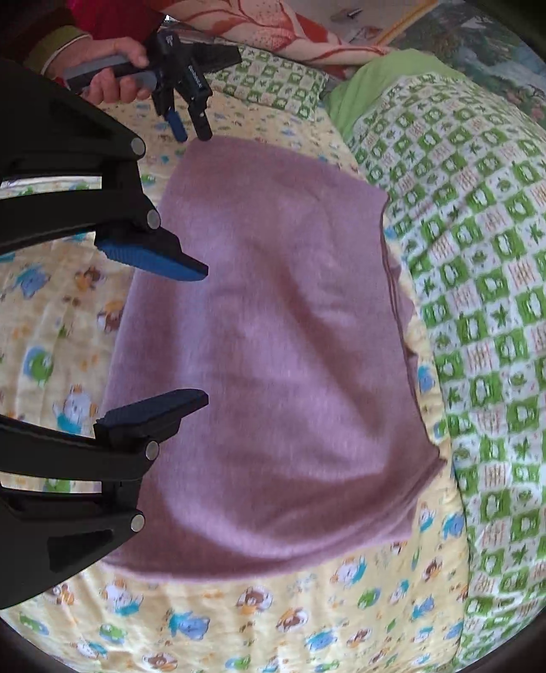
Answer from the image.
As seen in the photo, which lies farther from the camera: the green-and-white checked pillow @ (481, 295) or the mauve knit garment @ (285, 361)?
The green-and-white checked pillow
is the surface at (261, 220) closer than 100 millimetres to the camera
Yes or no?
No
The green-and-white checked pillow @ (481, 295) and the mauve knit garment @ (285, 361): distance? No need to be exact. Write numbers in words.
Two hundred seventy-one millimetres
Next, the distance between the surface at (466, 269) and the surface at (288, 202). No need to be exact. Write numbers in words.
Two hundred forty-six millimetres
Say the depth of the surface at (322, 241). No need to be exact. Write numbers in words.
Two hundred fifty-nine millimetres
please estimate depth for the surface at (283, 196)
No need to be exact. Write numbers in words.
Two hundred sixty-five millimetres
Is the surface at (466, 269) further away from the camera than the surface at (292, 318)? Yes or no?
Yes
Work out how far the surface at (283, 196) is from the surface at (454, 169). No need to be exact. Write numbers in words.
Two hundred seventy-six millimetres
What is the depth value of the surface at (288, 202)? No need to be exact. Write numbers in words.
Two hundred sixty-three millimetres
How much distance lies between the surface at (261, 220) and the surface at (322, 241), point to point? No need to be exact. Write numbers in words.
Sixty-nine millimetres
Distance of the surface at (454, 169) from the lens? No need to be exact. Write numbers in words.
Two hundred fifty millimetres
